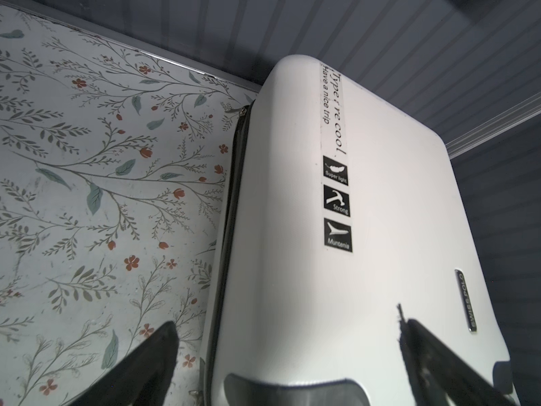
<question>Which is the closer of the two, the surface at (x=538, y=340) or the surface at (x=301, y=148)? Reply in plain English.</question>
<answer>The surface at (x=301, y=148).</answer>
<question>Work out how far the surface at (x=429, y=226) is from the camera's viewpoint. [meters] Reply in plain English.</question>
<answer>Somewhere near 0.224 m.</answer>
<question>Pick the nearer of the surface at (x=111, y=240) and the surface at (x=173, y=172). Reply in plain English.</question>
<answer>Should be the surface at (x=111, y=240).</answer>
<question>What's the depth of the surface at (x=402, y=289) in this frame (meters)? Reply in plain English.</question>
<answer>That's 0.179 m.</answer>
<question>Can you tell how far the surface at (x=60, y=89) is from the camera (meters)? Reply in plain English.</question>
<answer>It's about 0.341 m away.</answer>
